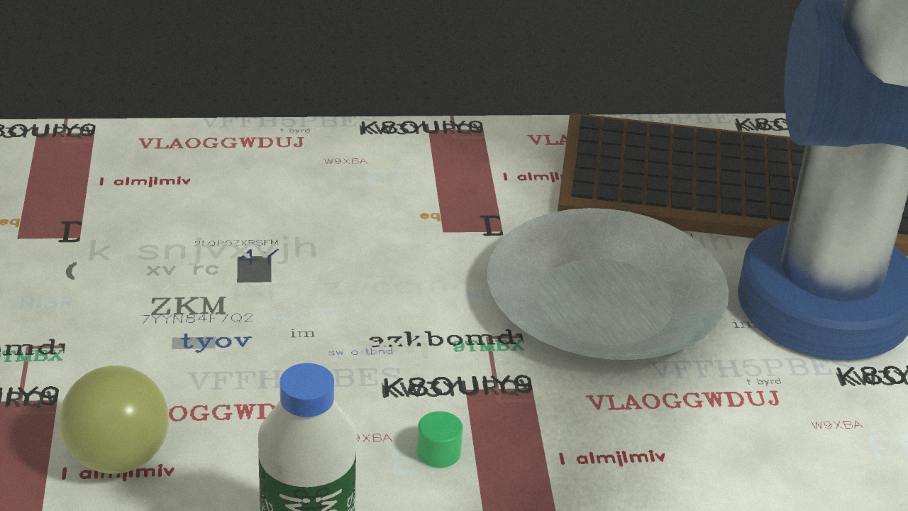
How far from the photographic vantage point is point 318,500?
940 millimetres

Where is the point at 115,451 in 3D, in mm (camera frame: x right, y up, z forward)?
(-204, -118, 1005)

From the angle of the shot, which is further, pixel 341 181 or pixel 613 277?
pixel 341 181

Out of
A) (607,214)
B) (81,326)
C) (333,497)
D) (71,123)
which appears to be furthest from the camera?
(71,123)

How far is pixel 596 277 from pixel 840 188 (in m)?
0.198

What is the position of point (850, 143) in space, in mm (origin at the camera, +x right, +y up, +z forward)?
(257, 73, 1081)

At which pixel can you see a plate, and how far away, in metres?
(607,284), 1.212 metres

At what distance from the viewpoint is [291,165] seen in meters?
1.317

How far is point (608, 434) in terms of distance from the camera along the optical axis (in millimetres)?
1093

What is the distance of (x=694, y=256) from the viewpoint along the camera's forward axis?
3.998ft

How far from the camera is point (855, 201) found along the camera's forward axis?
3.640 feet

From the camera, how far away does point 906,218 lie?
1276 millimetres

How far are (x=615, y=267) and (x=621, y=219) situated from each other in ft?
0.134

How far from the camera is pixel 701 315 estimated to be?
3.841 ft

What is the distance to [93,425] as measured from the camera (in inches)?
39.40

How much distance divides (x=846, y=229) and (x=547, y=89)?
2.025 metres

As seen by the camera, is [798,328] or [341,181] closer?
[798,328]

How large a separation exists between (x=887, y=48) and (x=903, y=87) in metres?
0.035

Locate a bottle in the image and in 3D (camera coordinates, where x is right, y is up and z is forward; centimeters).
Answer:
(307, 446), at (-8.1, -10.6, 92.1)
